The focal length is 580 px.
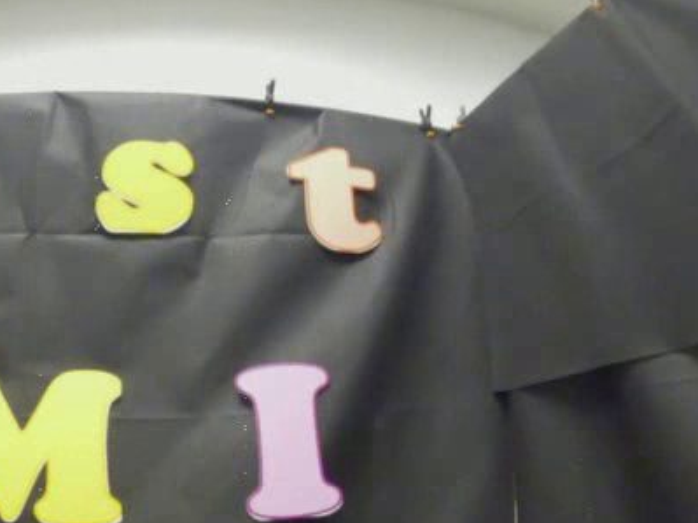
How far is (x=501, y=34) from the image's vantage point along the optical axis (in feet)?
6.596

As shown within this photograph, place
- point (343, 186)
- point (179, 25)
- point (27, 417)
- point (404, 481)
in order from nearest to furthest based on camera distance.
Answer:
point (27, 417) → point (404, 481) → point (343, 186) → point (179, 25)

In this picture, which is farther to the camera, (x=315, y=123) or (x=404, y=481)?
(x=315, y=123)

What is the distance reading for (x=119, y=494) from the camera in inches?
31.29

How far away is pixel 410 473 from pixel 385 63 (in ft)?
4.309

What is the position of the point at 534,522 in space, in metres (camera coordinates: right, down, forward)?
(0.371, 0.508, 0.904)

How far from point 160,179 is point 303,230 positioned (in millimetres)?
330

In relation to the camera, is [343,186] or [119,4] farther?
[119,4]

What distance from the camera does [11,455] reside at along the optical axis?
765 millimetres

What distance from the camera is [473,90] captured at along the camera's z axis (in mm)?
1689

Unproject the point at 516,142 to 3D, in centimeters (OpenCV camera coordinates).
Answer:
(37.0, -30.5, 117.7)

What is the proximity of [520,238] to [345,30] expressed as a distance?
1.048 metres

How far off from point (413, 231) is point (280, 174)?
32.4 centimetres

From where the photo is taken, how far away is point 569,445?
89.1 cm

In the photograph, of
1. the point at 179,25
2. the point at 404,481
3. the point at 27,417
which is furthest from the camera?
the point at 179,25

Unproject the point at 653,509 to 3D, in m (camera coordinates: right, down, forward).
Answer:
(0.484, 0.367, 0.686)

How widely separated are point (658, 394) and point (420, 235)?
25.61 inches

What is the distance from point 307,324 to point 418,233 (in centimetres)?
36.4

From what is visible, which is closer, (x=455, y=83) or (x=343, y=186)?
(x=343, y=186)

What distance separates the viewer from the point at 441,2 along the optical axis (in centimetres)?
208.5

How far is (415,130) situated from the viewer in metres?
1.464

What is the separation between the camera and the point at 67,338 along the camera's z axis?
3.000ft

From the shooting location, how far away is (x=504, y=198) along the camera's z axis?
119.1 cm
